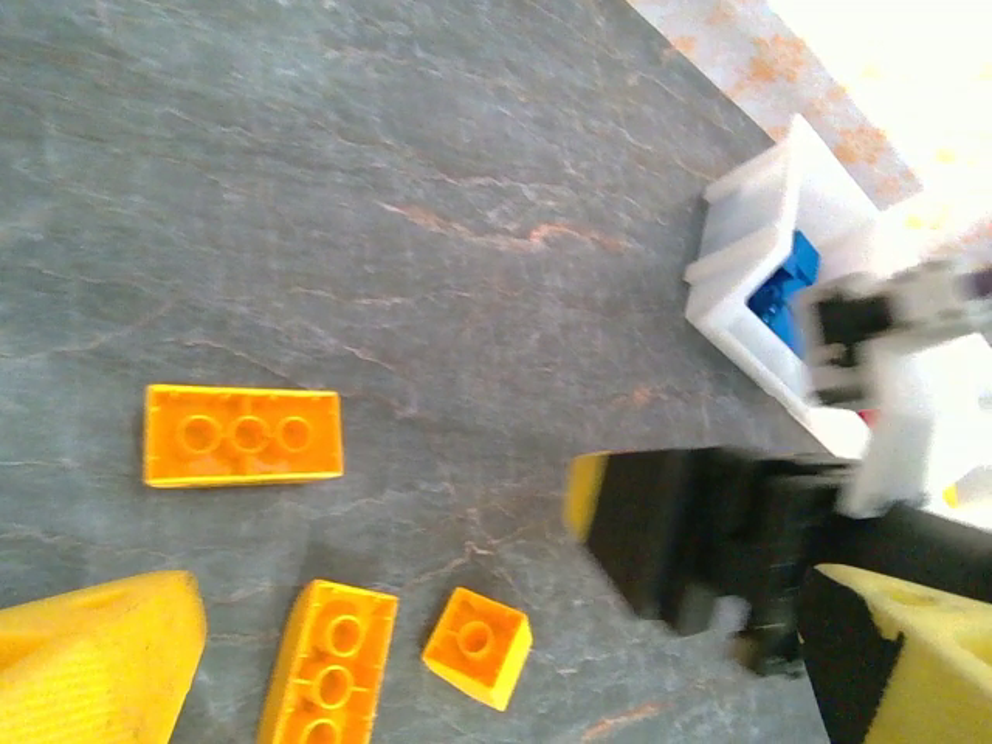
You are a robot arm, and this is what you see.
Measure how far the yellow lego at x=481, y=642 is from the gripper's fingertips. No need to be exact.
0.17 m
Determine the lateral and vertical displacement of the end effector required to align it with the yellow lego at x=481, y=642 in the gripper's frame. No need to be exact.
left 0.01 m, down 0.13 m
